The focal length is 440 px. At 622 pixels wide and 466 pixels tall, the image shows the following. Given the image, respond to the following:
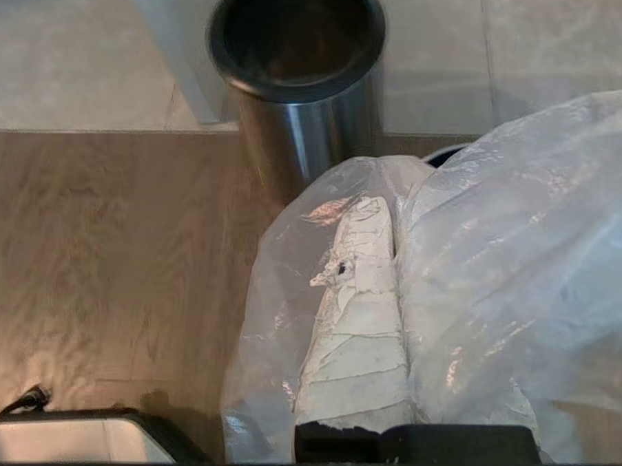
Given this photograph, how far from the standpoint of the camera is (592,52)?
0.859 meters

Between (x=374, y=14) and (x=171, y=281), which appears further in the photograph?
(x=171, y=281)

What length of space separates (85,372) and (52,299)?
0.458 feet

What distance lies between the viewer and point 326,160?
61.3 cm

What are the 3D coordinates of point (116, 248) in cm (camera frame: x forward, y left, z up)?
(79.4, 33.3, -2.7)

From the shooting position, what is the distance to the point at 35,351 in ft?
2.450

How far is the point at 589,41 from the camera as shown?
870 mm

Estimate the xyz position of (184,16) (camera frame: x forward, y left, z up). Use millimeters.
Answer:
(691, 188, 327)

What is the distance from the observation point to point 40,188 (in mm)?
851

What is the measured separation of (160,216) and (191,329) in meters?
0.212

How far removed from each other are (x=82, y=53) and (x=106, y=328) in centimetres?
58.7

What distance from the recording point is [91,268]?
0.786m

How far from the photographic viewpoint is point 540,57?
2.833 ft

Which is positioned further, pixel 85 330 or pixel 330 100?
pixel 85 330

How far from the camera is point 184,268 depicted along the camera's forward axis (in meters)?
0.770

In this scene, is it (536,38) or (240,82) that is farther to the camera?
(536,38)

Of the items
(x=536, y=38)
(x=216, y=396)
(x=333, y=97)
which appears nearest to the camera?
(x=333, y=97)

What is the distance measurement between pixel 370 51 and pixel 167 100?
1.724 feet

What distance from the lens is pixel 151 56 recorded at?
946mm

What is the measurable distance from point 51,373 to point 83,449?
0.352 meters

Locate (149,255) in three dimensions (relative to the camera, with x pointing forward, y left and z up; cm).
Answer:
(78.3, 27.4, -3.9)

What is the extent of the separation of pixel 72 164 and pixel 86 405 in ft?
1.424

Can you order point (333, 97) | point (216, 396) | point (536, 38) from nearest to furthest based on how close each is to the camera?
point (333, 97) < point (216, 396) < point (536, 38)
